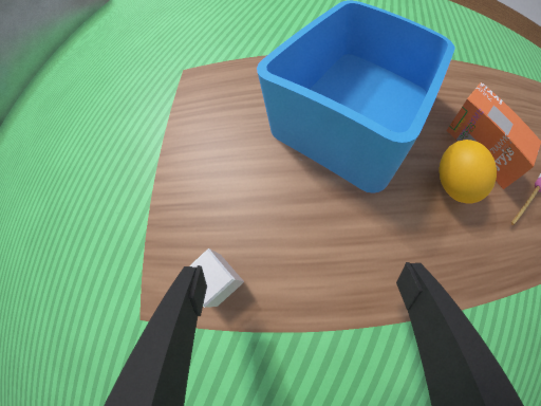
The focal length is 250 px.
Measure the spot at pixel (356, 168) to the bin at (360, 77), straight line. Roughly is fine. 113 mm.
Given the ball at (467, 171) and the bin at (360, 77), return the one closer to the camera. The ball.
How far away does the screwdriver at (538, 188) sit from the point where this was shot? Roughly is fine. 138 mm.
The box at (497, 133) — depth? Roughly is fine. 131 mm.
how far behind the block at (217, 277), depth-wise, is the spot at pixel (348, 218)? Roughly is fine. 28 mm.
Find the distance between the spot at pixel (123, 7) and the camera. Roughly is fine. 412 mm.
